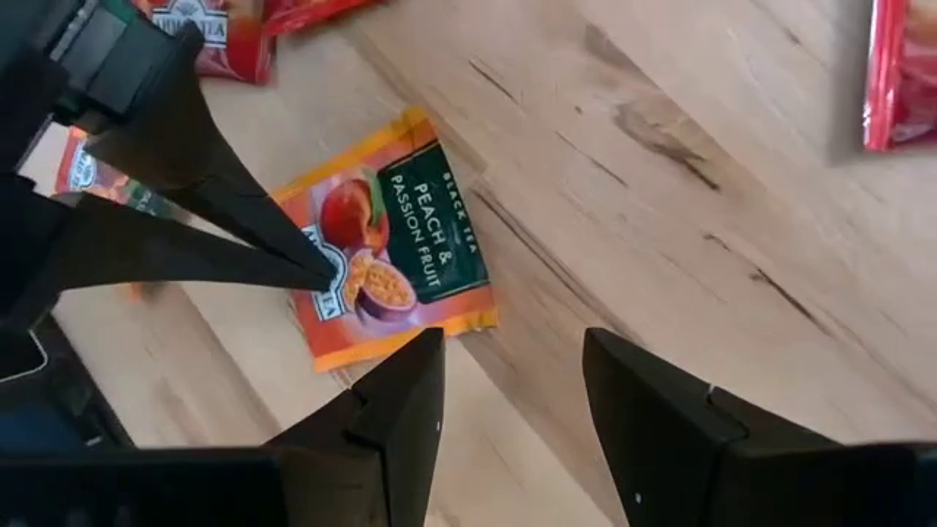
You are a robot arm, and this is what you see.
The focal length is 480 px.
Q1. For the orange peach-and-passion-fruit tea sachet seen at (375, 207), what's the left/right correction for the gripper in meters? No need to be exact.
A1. left 0.04 metres

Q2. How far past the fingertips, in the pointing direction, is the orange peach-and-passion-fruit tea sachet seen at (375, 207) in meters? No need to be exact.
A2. 0.05 metres

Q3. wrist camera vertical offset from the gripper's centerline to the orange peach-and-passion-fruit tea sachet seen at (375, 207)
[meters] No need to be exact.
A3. up 0.02 metres

